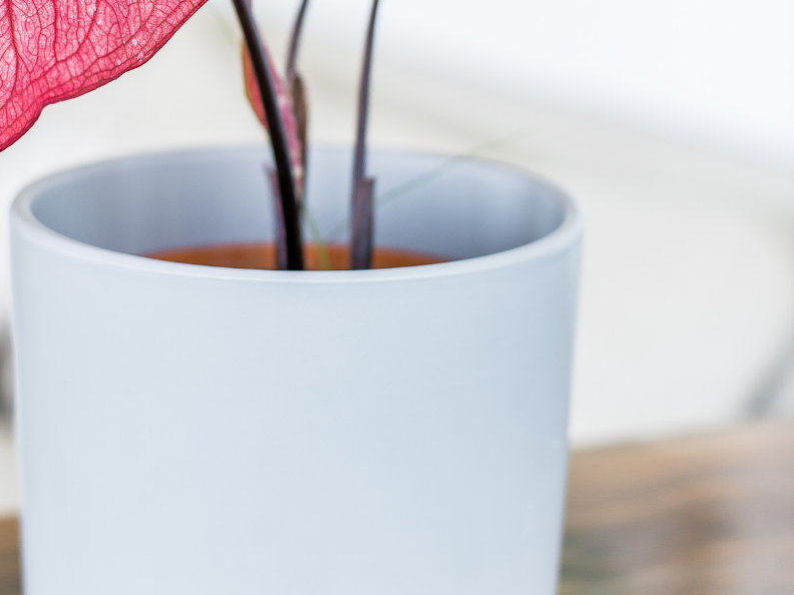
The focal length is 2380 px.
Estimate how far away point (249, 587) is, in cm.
61.7
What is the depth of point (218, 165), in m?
0.732
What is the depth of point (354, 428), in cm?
60.7
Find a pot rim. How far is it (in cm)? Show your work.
Position in the image: (285, 275)
Opposite edges: (11, 220), (579, 237)
Span in pixels = sqrt((579 - 11)^2 + (237 - 220)^2) = 568 px
Physical span ≈ 14.6 cm
Depth = focal length * physical span / span in pixels = 2380 * 14.6 / 568 = 61.2 cm
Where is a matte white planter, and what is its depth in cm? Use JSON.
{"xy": [291, 464], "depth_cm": 60.8}
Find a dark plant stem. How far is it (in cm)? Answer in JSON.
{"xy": [363, 109], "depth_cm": 67.8}
